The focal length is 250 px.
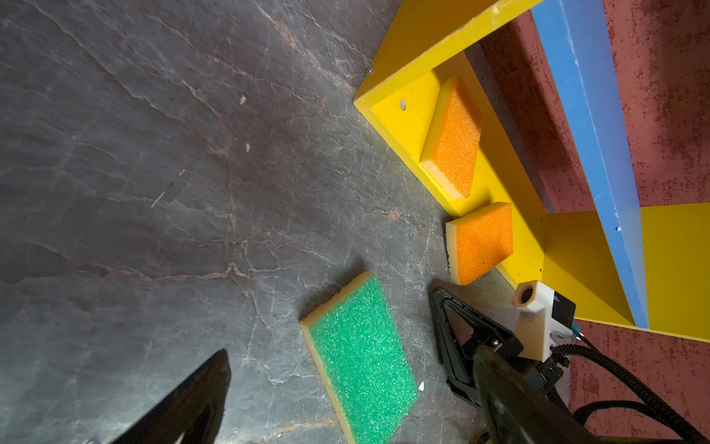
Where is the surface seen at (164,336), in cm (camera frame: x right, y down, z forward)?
(-9.8, 5.7, 13.0)

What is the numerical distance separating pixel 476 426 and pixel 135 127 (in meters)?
0.442

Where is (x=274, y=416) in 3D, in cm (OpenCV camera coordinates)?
(-5.1, 12.0, 16.4)

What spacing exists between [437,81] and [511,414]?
0.302 meters

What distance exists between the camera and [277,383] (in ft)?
0.546

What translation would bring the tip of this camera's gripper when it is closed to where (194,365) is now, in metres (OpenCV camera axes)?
(-0.086, 0.024, 0.043)

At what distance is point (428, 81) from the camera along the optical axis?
11.01 inches

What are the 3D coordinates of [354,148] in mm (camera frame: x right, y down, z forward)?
(1, -59, 221)

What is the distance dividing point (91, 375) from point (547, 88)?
0.638 m

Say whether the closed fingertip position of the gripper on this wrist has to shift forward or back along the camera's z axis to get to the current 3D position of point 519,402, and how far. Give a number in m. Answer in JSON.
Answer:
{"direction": "back", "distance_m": 0.023}

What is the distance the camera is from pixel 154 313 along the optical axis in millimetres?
128

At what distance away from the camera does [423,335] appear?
265 millimetres

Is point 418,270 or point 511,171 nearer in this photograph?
point 418,270

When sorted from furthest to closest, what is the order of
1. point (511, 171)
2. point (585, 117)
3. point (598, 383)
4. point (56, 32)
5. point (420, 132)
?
1. point (598, 383)
2. point (511, 171)
3. point (420, 132)
4. point (585, 117)
5. point (56, 32)

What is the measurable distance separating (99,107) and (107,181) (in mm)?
34

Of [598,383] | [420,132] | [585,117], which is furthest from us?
[598,383]

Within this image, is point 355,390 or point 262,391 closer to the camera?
point 262,391

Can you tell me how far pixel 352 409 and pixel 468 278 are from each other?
192 millimetres

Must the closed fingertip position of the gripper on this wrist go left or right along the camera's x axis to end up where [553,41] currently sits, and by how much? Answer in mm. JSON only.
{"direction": "right", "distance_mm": 108}

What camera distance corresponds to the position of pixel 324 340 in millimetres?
169

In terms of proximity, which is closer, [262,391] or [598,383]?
[262,391]

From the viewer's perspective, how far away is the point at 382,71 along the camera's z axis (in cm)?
20.4

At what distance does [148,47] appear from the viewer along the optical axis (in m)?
0.134

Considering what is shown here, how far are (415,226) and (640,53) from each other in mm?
429

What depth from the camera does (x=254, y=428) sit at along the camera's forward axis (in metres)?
0.155

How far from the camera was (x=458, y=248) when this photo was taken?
0.938 feet

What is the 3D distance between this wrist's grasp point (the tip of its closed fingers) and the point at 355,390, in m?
0.111
